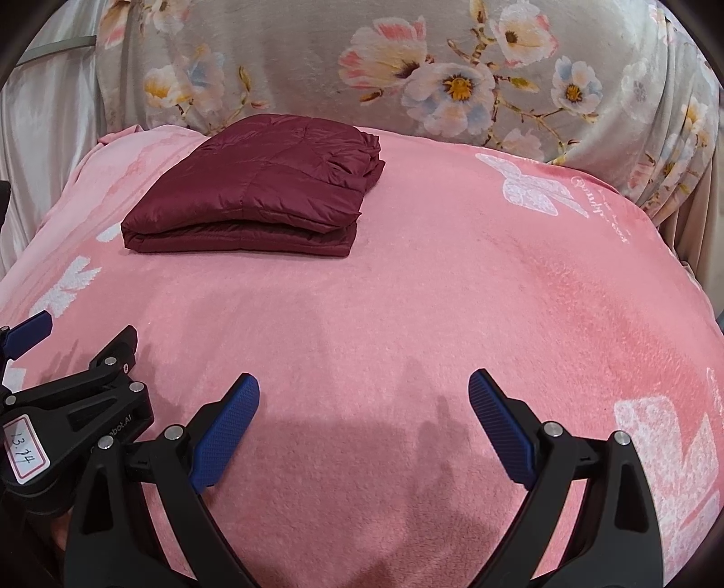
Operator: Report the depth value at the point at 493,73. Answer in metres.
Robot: 0.391 m.
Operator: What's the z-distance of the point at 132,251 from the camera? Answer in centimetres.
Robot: 21.9 cm.
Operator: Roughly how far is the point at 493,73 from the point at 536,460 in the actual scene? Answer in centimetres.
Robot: 64.4 cm.
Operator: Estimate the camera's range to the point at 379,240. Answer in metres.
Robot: 0.248 m.
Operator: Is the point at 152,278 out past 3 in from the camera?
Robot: Yes.
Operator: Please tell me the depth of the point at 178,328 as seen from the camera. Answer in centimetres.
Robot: 15.5 cm.
